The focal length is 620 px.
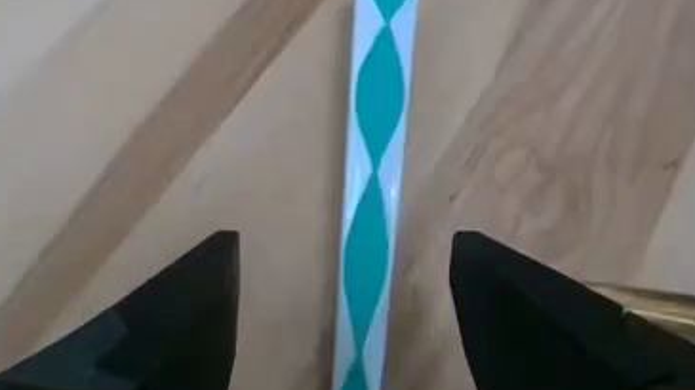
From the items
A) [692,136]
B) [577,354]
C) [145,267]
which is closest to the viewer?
[577,354]

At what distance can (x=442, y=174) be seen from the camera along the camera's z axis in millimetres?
129

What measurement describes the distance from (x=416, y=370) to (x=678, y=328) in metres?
0.052

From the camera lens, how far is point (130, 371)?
6.0 cm

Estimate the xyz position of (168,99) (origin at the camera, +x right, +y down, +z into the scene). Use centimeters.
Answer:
(-3.8, -2.0, 12.6)

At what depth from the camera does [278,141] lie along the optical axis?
0.414ft

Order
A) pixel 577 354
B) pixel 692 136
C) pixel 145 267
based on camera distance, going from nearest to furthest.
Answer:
pixel 577 354 < pixel 145 267 < pixel 692 136

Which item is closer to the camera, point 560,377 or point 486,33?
point 560,377

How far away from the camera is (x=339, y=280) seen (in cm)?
11.6

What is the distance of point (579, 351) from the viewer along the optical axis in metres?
0.070

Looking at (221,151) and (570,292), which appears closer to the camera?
(570,292)

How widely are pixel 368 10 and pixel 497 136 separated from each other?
38mm

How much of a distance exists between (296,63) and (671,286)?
0.288 ft

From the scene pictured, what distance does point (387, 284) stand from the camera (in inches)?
4.59

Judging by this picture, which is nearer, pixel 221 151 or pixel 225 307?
pixel 225 307

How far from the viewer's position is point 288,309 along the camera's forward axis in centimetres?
11.5

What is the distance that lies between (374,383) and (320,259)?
0.024 m

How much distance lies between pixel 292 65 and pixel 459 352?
6.7cm

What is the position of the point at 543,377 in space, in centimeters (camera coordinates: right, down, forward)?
(2.3, 2.2, 7.8)

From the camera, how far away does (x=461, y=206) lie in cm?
12.7

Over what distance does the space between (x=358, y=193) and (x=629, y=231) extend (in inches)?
2.22

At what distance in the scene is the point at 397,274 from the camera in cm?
12.0

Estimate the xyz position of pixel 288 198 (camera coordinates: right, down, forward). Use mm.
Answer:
(-12, 1, 122)
